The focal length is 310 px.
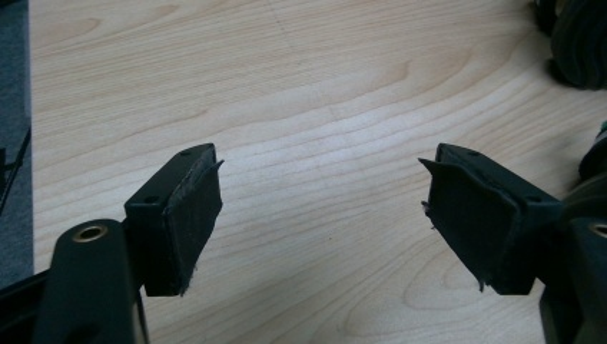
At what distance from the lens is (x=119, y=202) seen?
0.477ft

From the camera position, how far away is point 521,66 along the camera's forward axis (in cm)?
21.0

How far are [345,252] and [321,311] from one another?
28mm

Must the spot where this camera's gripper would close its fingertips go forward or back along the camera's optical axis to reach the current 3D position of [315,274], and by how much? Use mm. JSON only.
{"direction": "forward", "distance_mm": 26}

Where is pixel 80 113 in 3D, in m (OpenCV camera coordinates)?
(-0.119, -0.031, 0.165)

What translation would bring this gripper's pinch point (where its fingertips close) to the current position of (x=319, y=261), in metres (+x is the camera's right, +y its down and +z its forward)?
(-0.003, 0.034, 0.028)

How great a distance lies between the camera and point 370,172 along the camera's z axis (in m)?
0.164

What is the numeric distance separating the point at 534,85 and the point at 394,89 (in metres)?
0.098

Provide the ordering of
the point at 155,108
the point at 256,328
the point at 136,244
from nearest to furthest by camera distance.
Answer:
the point at 136,244
the point at 256,328
the point at 155,108

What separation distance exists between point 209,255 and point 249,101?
8.8cm

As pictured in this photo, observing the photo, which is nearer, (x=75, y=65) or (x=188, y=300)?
(x=188, y=300)

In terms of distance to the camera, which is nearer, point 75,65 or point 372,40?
point 75,65

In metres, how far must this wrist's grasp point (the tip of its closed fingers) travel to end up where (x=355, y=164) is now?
0.057

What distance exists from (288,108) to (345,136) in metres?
0.037

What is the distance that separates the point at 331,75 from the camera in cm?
19.2

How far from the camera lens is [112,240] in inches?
2.67

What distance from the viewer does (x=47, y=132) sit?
0.158 meters

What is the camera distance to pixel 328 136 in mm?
172

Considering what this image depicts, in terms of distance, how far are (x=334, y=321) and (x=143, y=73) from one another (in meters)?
0.168

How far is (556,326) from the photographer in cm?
6.5

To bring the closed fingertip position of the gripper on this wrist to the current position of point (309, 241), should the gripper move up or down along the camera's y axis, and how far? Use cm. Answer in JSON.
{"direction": "down", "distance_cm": 2.6}

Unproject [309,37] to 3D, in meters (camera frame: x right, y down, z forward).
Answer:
(0.005, -0.089, 0.205)

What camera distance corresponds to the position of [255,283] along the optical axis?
13.5 centimetres

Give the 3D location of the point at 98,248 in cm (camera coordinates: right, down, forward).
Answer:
(-4.3, 1.6, 6.5)

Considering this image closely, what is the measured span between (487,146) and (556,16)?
0.136m

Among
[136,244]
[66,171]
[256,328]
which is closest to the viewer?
[136,244]

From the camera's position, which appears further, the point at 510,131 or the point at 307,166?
the point at 510,131
